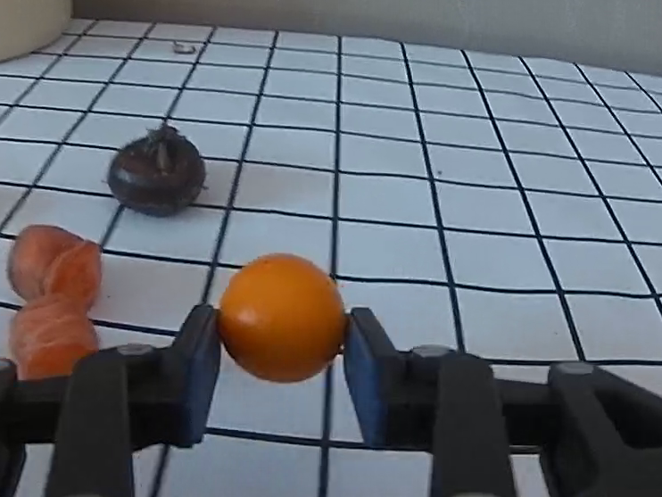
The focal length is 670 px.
Q: gripper aperture needed for the fruit located at 281,310? No need to be exact.
A: 0.03 meters.
Q: From this vantage point, how far off is the fruit located at 281,310? No need to be exact.
A: 0.14 meters.
